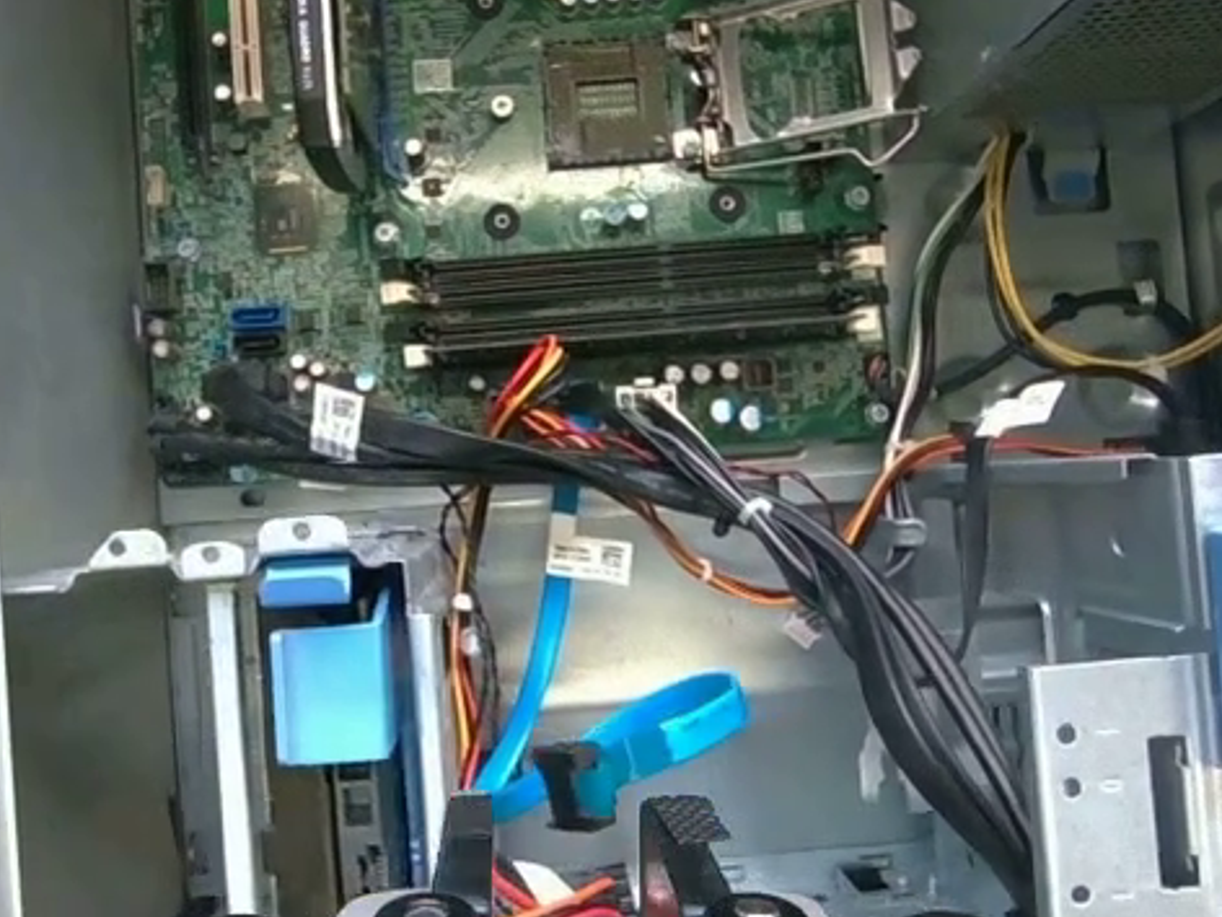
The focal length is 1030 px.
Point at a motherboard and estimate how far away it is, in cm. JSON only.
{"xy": [565, 76], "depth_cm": 34.2}
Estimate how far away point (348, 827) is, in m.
0.20
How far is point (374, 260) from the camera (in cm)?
34.2
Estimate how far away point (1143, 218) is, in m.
0.35
